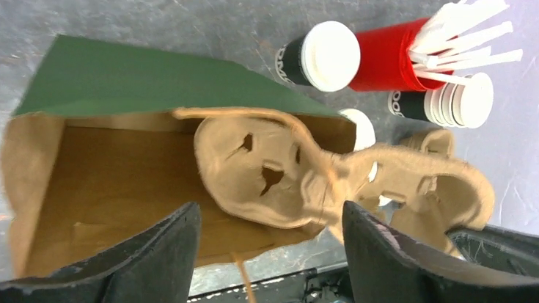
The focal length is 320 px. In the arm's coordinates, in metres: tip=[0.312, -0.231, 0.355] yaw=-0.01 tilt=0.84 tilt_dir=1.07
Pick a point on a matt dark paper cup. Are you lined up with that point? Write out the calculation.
Matt dark paper cup: pixel (317, 61)
Where the gripper would land if lowered straight down: (199, 169)
Error right in the image ≈ 0.183 m
Error up in the image ≈ 0.112 m
Image right, in the arm's axes = (cos(yaw), sin(yaw)) = (cos(-0.01), sin(-0.01)) = (1.000, -0.010)
Image up, in the arm's axes = (-sin(yaw), cos(yaw)) = (0.010, 1.000)
Move = error right × image right + error up × image up = 0.183 × (1.000, -0.010) + 0.112 × (0.010, 1.000) = (0.184, 0.110) m
Goal = tip + move = (0.312, -0.231) + (0.184, 0.110) = (0.496, -0.121) m
Distance to move = √(0.184² + 0.110²) = 0.214 m
Lined up (within 0.02 m)? 0.214 ≥ 0.02, so no
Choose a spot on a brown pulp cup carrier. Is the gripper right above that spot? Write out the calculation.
Brown pulp cup carrier: pixel (281, 183)
Where the gripper would land if lowered straight down: (199, 169)
Error right in the image ≈ 0.068 m
Error up in the image ≈ -0.015 m
Image right, in the arm's axes = (cos(yaw), sin(yaw)) = (cos(-0.01), sin(-0.01)) = (1.000, -0.010)
Image up, in the arm's axes = (-sin(yaw), cos(yaw)) = (0.010, 1.000)
Move = error right × image right + error up × image up = 0.068 × (1.000, -0.010) + (-0.015) × (0.010, 1.000) = (0.068, -0.016) m
Goal = tip + move = (0.312, -0.231) + (0.068, -0.016) = (0.380, -0.247) m
Distance to move = √(0.068² + (-0.016)²) = 0.070 m
Lined up (within 0.02 m)? 0.070 ≥ 0.02, so no
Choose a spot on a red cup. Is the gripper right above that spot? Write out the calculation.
Red cup: pixel (384, 74)
Where the gripper would land if lowered straight down: (199, 169)
Error right in the image ≈ 0.322 m
Error up in the image ≈ 0.104 m
Image right, in the arm's axes = (cos(yaw), sin(yaw)) = (cos(-0.01), sin(-0.01)) = (1.000, -0.010)
Image up, in the arm's axes = (-sin(yaw), cos(yaw)) = (0.010, 1.000)
Move = error right × image right + error up × image up = 0.322 × (1.000, -0.010) + 0.104 × (0.010, 1.000) = (0.323, 0.101) m
Goal = tip + move = (0.312, -0.231) + (0.323, 0.101) = (0.635, -0.130) m
Distance to move = √(0.323² + 0.101²) = 0.338 m
Lined up (within 0.02 m)? 0.338 ≥ 0.02, so no
